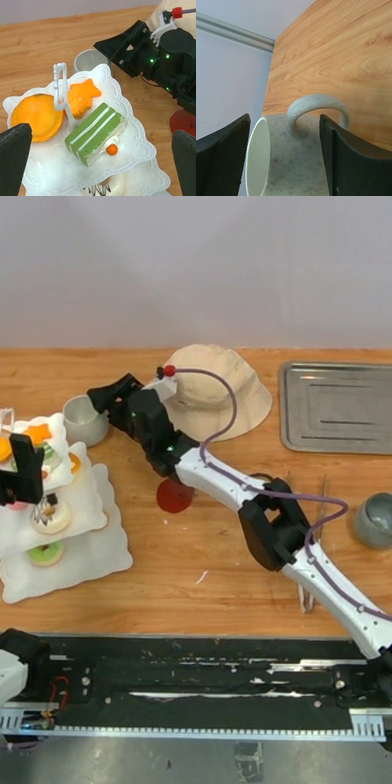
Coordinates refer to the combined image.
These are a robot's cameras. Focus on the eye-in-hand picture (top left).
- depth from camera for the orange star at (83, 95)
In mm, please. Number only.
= 303
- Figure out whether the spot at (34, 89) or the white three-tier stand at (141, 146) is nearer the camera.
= white three-tier stand at (141, 146)
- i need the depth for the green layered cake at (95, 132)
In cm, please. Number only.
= 26.0
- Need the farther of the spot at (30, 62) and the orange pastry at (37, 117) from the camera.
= spot at (30, 62)
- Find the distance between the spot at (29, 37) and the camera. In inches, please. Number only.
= 28.9
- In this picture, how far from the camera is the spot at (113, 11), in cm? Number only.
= 76.4
